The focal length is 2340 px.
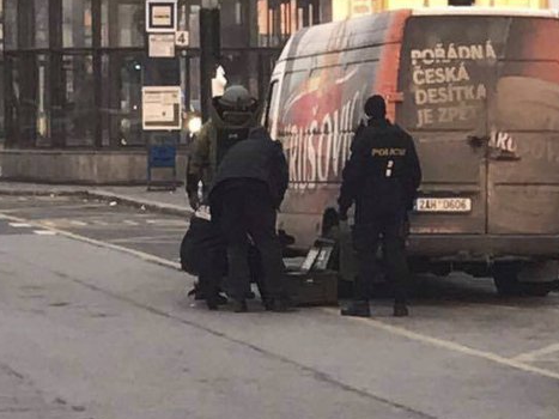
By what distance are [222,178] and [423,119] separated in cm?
178

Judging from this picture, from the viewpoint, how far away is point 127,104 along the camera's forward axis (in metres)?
42.6

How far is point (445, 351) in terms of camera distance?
16.1 m

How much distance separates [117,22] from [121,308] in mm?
24023

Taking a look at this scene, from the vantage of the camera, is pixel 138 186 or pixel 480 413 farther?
pixel 138 186

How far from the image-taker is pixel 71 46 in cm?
4311

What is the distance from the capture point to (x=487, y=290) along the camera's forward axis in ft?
71.7

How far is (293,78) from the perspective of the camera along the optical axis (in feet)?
71.1

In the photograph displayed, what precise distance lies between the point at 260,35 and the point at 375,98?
82.5 feet

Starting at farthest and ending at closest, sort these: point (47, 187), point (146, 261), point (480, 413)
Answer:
point (47, 187)
point (146, 261)
point (480, 413)

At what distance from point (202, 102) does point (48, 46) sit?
18.7 feet

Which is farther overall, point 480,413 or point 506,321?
point 506,321

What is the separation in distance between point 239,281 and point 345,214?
1038 mm

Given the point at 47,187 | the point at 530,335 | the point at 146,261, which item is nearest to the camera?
the point at 530,335

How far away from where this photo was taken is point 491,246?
756 inches

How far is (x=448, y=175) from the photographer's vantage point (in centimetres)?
1929

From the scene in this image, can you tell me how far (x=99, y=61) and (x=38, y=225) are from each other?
451 inches

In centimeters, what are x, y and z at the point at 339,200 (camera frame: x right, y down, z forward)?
(47, -7, 1841)

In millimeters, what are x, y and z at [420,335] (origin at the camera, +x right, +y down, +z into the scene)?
(1035, 925, 17169)

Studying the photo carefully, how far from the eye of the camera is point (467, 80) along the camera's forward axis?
1928cm

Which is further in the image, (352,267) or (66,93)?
(66,93)

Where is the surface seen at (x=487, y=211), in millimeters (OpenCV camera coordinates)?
(1707, 15, 19225)

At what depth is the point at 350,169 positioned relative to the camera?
1819 centimetres
